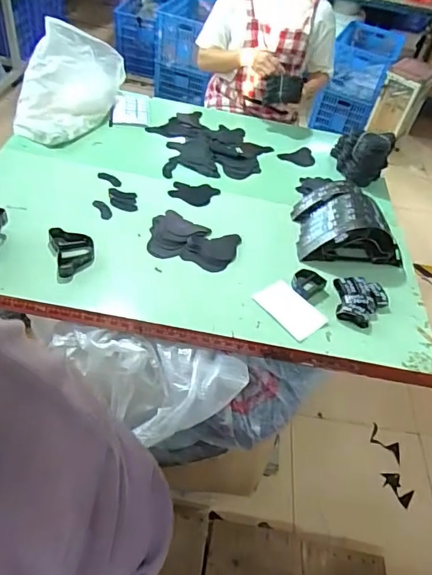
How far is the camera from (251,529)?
1.27 m

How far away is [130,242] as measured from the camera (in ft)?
3.53

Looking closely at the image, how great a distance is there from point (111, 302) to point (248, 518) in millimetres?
883

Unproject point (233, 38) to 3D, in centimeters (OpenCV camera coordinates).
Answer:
(5.7, -81.6, 147.6)

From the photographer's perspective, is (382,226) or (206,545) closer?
(382,226)

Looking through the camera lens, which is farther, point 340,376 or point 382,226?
point 340,376

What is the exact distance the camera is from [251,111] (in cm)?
164.6

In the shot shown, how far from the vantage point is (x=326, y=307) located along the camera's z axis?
1.07 meters

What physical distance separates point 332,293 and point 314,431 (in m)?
0.78

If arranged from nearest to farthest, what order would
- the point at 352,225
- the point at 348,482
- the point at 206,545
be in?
1. the point at 352,225
2. the point at 206,545
3. the point at 348,482

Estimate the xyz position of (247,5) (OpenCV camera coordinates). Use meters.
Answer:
(0.099, -0.896, 1.430)

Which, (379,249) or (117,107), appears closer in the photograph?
(379,249)

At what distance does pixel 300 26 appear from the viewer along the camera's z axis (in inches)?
60.01

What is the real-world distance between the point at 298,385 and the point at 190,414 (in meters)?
0.28

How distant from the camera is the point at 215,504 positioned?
1427 millimetres

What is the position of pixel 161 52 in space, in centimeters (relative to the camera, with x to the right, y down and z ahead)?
(-30.5, -130.7, 250.8)

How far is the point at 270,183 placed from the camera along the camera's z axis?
4.480 feet

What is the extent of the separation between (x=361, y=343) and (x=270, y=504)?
2.366 feet

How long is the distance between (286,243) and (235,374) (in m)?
0.42

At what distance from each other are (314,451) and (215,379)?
922 mm

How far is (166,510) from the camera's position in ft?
1.01

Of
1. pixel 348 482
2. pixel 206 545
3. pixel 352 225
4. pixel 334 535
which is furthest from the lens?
pixel 348 482

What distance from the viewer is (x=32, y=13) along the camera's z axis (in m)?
2.37
